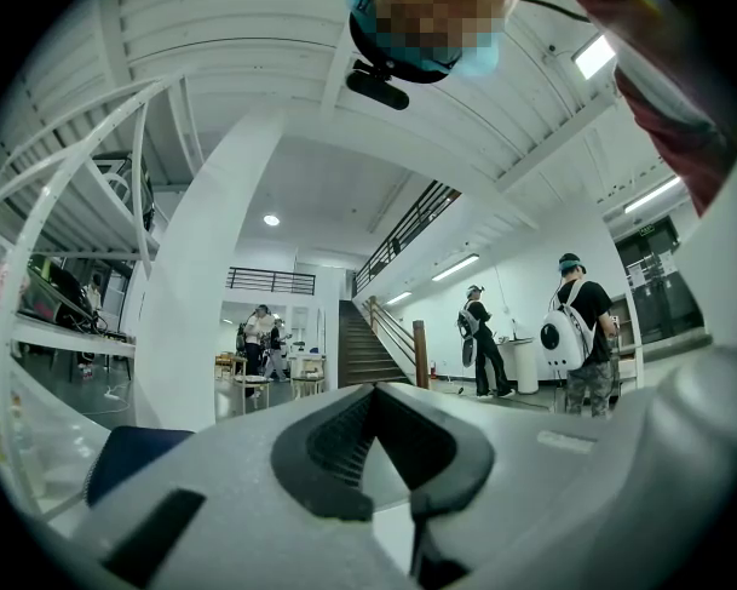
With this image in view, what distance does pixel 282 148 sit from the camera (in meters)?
1.770

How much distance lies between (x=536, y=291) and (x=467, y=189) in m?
1.826

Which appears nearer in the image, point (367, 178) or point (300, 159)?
point (300, 159)

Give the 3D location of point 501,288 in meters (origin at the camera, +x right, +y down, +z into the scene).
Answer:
(2.241, -0.104, 2.689)

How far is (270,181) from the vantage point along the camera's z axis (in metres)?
2.170

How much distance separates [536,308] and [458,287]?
5.189 ft

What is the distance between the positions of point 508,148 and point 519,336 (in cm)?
256.2

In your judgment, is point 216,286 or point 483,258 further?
point 483,258

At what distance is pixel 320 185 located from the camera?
2.370 metres

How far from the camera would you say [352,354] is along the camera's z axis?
3123 millimetres

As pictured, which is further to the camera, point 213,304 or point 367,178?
point 367,178

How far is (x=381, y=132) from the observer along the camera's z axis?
1.226m

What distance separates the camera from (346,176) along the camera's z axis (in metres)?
2.263

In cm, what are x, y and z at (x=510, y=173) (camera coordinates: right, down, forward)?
(166.2, -142.4, 159.4)

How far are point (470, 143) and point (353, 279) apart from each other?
360.4cm

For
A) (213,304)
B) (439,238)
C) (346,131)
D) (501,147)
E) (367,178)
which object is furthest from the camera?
(439,238)

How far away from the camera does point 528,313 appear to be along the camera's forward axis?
224.6 centimetres

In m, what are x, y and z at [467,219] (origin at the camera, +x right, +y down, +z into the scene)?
(1.470, -1.115, 2.411)

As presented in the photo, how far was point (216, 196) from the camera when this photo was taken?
57.8 centimetres

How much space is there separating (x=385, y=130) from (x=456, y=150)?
798 millimetres

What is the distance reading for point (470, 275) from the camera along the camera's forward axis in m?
3.285

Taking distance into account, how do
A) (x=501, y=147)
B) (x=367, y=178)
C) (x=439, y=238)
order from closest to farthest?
1. (x=501, y=147)
2. (x=367, y=178)
3. (x=439, y=238)

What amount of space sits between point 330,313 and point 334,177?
195.2 centimetres
